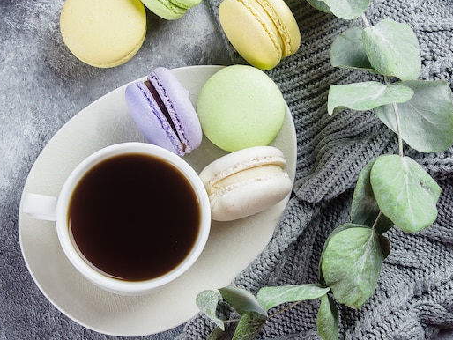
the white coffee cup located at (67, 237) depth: 51 cm
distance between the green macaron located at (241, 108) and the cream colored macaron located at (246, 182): 4 cm
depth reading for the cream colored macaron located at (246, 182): 52 cm
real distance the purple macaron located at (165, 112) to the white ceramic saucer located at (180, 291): 10 cm
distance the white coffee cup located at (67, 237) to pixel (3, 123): 11 cm
